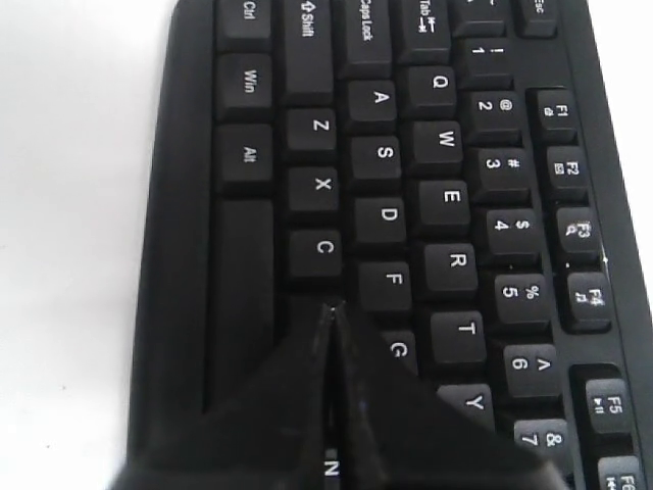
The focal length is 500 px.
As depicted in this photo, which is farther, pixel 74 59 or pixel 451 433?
pixel 74 59

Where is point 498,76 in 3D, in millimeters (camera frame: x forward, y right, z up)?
(158, 54, 47)

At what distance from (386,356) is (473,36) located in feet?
0.390

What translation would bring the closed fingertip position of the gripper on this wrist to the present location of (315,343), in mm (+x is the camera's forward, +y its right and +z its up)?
(-26, -3, 12)

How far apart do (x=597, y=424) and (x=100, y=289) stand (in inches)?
5.64

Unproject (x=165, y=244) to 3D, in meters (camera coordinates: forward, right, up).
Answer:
(0.144, -0.046, -0.006)

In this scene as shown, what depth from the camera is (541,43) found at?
16.5 cm

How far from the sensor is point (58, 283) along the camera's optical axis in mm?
152

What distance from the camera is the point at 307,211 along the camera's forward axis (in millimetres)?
143

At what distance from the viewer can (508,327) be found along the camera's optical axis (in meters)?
0.138

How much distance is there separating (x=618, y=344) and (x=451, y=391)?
0.050 metres

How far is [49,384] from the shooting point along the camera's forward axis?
14.5 cm

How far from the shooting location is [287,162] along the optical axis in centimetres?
14.9

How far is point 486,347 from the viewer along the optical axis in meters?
0.138

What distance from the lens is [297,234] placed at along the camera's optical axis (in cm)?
14.1

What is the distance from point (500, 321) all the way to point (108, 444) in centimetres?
11.4

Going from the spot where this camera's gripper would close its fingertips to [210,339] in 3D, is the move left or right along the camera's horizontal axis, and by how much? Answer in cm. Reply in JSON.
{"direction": "left", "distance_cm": 3.2}

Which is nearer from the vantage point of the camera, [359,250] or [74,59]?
[359,250]

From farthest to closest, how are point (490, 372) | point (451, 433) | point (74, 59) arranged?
point (74, 59) → point (490, 372) → point (451, 433)

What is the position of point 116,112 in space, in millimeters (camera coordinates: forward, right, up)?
(167, -69, 37)

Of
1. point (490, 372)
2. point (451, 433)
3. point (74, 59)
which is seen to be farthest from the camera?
point (74, 59)

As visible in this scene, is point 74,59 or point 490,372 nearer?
point 490,372

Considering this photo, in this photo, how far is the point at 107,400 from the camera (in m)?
0.145

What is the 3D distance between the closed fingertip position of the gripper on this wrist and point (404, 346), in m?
0.025

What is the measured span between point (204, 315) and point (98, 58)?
0.321 ft

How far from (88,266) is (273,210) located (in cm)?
6.0

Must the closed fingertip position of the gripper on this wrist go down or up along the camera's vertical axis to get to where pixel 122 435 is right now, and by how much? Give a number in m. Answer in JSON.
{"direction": "down", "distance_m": 0.025}
